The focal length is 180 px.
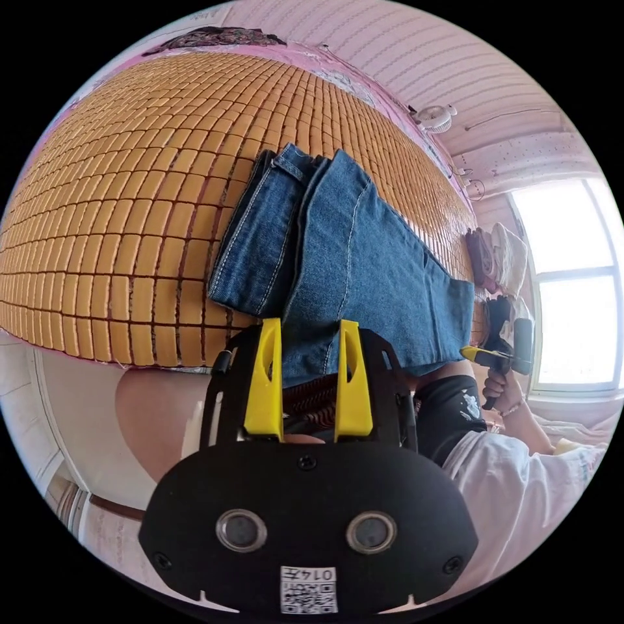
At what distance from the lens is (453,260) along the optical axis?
515mm

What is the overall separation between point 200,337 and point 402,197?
1.710ft

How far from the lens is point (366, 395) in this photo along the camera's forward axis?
0.238 feet

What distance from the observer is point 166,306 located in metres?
0.143

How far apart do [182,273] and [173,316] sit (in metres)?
0.044

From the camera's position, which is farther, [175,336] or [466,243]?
[466,243]

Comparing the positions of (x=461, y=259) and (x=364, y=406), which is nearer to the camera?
(x=364, y=406)

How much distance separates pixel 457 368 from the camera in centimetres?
46.3

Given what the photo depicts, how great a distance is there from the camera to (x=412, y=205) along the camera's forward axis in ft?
1.319

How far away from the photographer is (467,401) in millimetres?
354

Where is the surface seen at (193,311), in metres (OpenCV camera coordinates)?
(-0.118, -0.007, 0.157)

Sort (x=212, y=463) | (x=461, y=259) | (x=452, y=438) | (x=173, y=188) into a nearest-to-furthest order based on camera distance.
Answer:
(x=212, y=463) < (x=173, y=188) < (x=452, y=438) < (x=461, y=259)

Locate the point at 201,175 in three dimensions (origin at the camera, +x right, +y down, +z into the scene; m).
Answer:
(-0.136, -0.173, 0.154)

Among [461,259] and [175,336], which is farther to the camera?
[461,259]

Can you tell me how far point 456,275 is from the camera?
52.2 centimetres

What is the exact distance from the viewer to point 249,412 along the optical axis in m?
0.065

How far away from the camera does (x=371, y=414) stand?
65mm

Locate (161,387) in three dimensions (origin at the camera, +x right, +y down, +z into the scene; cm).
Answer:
(-17.3, 7.9, 15.5)

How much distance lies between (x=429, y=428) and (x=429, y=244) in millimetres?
469

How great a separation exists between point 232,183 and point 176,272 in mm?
127

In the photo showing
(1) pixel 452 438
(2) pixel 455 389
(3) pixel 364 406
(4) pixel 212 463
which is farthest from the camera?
(2) pixel 455 389

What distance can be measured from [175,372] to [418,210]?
2.086 feet
